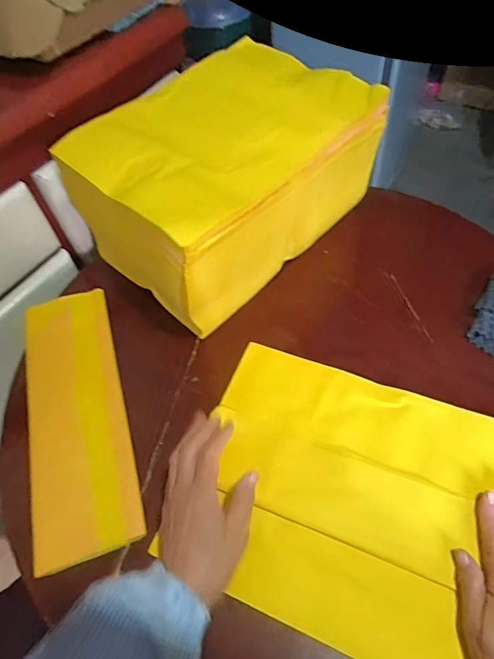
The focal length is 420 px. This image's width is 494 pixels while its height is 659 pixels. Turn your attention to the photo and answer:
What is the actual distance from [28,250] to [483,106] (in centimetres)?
170.9

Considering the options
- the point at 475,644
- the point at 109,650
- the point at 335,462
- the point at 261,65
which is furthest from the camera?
the point at 261,65

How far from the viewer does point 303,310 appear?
605 mm

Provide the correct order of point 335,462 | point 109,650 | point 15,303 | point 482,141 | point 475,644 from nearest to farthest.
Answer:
point 109,650, point 475,644, point 335,462, point 15,303, point 482,141

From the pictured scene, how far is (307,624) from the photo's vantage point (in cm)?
38.6

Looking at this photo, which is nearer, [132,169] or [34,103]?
[132,169]

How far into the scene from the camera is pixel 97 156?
0.495 m

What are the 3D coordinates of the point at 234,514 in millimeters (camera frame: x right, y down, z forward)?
(-11, 167, 376)

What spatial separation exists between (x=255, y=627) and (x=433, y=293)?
454 mm

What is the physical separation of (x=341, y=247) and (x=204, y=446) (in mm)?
393

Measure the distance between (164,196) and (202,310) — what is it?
144 mm

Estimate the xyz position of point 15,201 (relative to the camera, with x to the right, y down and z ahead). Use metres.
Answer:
(-0.329, -0.183, 0.593)

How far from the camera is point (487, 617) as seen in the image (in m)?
0.356

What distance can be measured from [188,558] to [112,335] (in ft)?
1.074

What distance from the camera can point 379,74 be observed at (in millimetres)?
1124

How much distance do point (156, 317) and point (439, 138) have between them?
5.443ft

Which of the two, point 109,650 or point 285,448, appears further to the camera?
point 285,448

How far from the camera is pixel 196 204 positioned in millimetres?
447

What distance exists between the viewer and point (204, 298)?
502mm

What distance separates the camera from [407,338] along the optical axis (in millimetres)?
556

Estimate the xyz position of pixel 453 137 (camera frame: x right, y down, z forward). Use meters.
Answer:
(0.840, -0.783, 1.697)

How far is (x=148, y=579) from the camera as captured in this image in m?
0.330

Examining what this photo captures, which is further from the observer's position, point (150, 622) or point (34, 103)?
point (34, 103)
